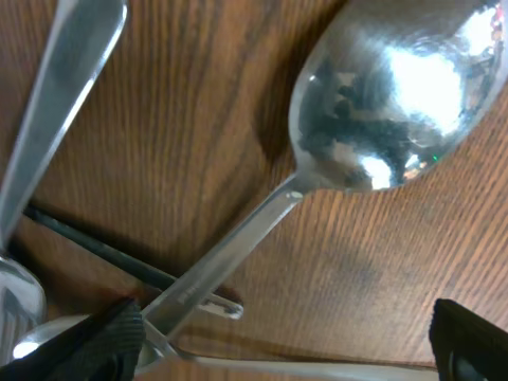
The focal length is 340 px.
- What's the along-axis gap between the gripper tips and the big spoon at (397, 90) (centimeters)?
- 1.1 cm.
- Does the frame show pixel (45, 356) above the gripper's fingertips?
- No.
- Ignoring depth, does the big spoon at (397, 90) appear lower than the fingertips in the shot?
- No.
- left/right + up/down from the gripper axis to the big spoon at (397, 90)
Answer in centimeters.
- Right: 2.7 cm, then up: 5.9 cm.
